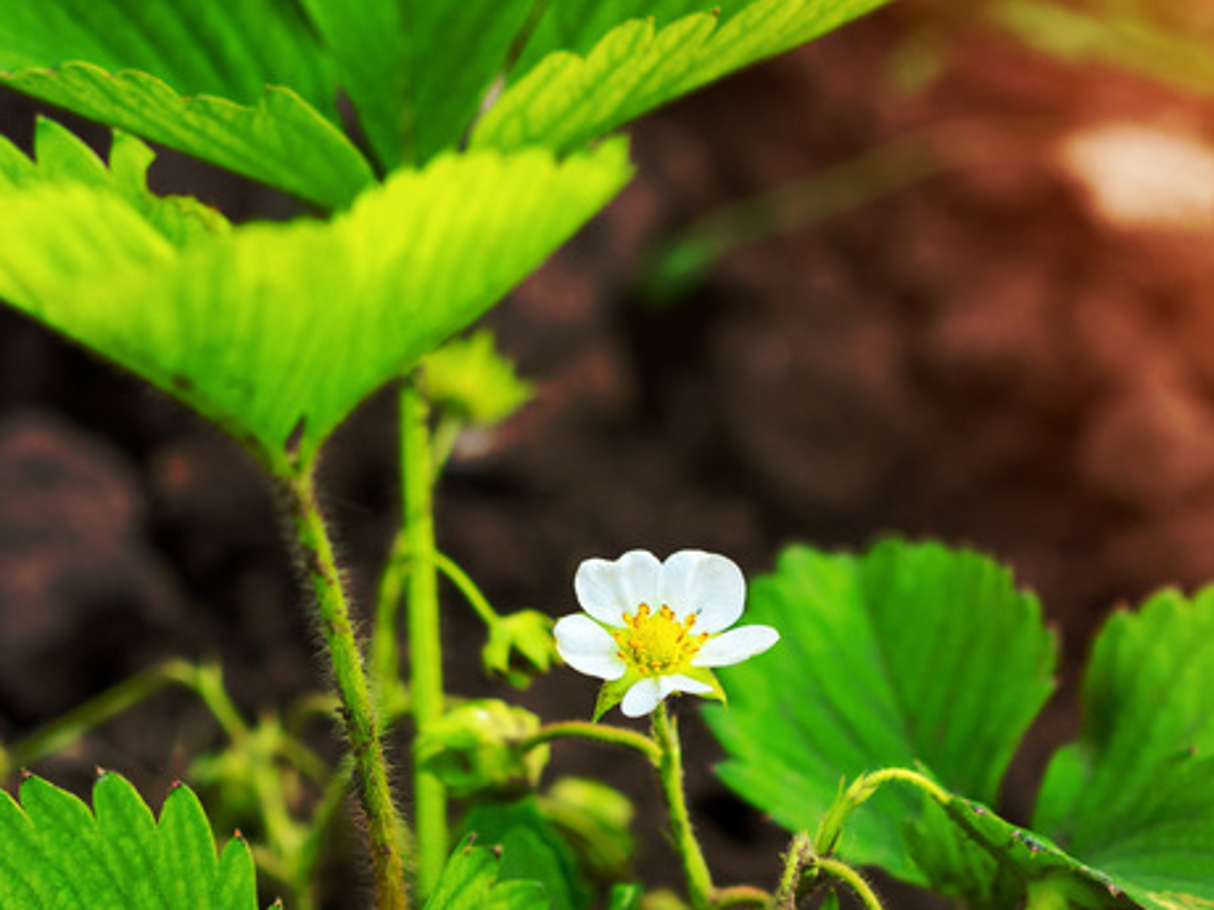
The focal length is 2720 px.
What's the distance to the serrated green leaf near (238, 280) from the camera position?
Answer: 0.221 m or so.
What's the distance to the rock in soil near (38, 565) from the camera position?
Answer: 0.391 m or so.
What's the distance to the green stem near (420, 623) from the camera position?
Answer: 0.279 m or so.
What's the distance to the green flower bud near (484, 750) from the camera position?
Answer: 0.262 m or so.
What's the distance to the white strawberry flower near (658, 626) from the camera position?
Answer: 0.248 m or so.
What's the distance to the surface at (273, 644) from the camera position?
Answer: 0.402 m or so.
